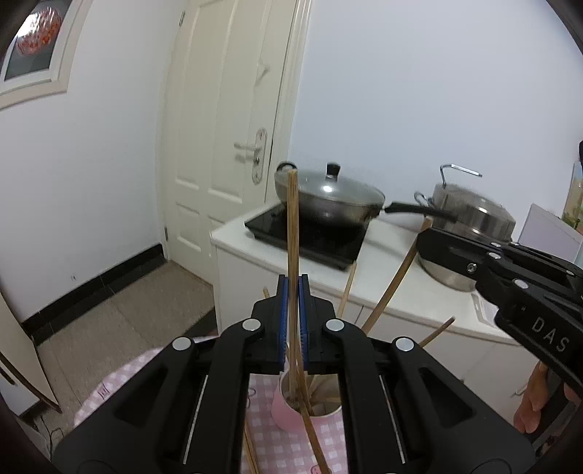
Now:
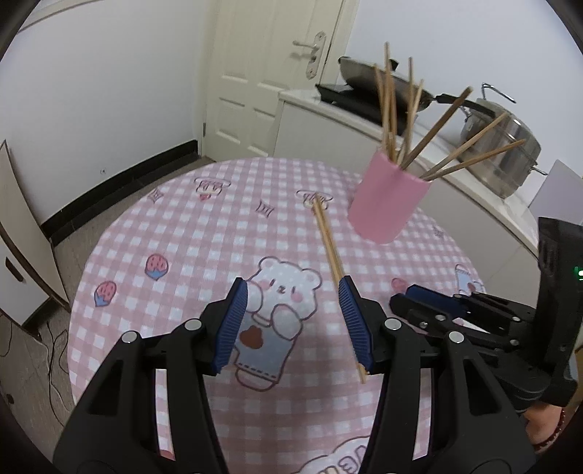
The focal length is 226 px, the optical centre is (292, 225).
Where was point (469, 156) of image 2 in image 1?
hidden
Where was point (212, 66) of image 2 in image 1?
[165, 168]
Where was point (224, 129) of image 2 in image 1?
[184, 236]
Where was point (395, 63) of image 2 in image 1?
[337, 168]
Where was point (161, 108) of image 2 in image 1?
[121, 214]
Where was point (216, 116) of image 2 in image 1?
[175, 221]
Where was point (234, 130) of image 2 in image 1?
[194, 237]
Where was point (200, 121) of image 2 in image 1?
[162, 225]
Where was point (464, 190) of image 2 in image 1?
[420, 321]
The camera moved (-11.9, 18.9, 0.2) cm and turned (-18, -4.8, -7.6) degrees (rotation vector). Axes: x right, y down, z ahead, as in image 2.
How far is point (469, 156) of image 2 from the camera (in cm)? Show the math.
Match in image 1: hidden, so can't triangulate
Estimated depth ≈ 48.9 cm
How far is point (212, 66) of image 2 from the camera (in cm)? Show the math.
Match in image 1: (165, 168)
Lens distortion: too large to triangulate
Estimated depth ≈ 115.4 cm
